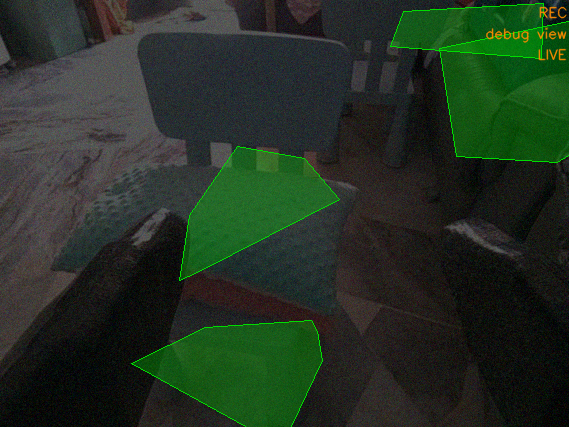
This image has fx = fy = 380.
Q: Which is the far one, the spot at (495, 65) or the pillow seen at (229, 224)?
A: The spot at (495, 65).
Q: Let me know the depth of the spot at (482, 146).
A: 845 millimeters.
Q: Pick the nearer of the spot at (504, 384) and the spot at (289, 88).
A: The spot at (504, 384).
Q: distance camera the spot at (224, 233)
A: 552 millimeters.
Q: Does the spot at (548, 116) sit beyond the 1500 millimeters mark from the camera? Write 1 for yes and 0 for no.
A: 0
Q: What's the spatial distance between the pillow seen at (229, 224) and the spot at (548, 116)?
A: 555 millimeters.
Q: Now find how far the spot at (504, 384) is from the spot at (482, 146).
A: 884 millimeters.
